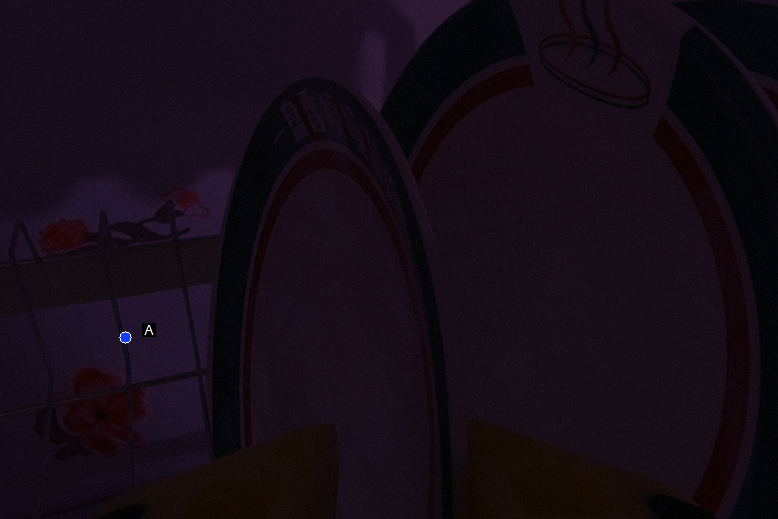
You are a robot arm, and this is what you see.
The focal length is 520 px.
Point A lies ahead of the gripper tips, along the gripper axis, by 25.1 cm.
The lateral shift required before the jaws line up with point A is 19.8 cm to the left.
